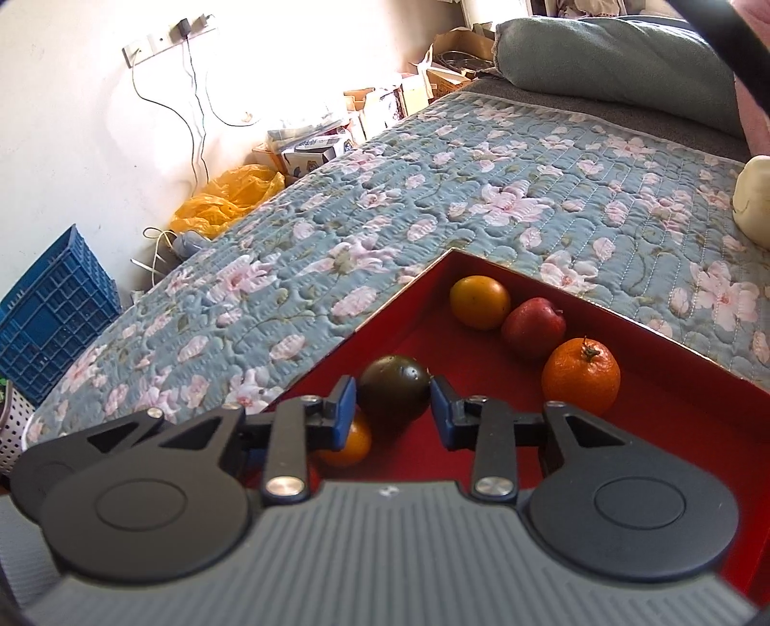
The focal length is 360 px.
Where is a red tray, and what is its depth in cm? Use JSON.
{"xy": [674, 400], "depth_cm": 13.9}
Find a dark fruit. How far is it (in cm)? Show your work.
Position in the image: (395, 393)
Edges: (393, 355), (393, 426)
Size in pixels = 426 - 355 = 71 px
Real size ≈ 2.7 cm
Distance from the camera = focal length × real size / size in pixels = 360 × 2.7 / 71 = 13.7 cm
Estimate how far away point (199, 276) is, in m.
0.328
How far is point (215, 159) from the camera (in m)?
1.119
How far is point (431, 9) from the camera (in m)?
1.525
